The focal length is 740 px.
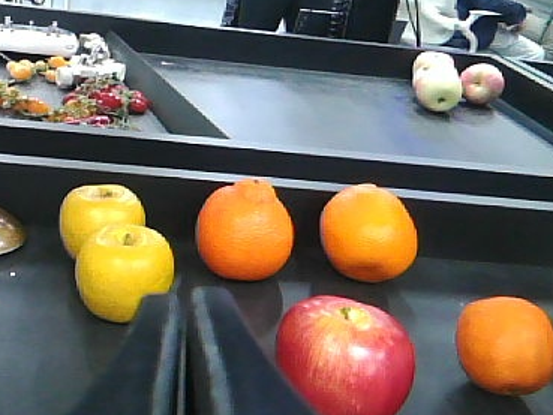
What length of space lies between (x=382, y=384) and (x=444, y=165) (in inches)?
18.50

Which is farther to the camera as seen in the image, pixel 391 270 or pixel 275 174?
pixel 275 174

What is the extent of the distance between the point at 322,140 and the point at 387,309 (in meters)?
0.48

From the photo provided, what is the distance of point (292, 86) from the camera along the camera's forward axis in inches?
56.88

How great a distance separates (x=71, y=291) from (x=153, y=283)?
9.2 centimetres

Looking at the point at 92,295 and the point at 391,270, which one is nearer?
the point at 92,295

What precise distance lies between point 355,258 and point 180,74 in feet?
2.54

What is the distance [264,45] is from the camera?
1550mm

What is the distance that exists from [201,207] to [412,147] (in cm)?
53.1

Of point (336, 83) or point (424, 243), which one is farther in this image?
point (336, 83)

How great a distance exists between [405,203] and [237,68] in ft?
2.55

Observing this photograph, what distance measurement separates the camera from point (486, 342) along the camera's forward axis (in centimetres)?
60.8

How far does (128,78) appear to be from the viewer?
131.5 centimetres

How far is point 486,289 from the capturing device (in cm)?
80.6

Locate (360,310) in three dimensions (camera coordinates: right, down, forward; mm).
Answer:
(60, 74, 553)

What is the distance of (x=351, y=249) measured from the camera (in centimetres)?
72.9

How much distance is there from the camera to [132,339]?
9.5cm

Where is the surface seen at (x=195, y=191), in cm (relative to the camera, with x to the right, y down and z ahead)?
(-8.3, -1.7, 76.5)

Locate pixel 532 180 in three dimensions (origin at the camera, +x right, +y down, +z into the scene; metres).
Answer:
(0.313, -0.035, 0.962)

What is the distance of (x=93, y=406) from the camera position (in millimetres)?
82

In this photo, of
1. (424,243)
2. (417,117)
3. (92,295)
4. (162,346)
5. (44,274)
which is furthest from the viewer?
(417,117)

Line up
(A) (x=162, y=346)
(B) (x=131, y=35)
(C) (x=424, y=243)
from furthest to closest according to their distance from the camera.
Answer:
(B) (x=131, y=35) → (C) (x=424, y=243) → (A) (x=162, y=346)

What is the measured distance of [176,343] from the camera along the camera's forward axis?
9.8cm
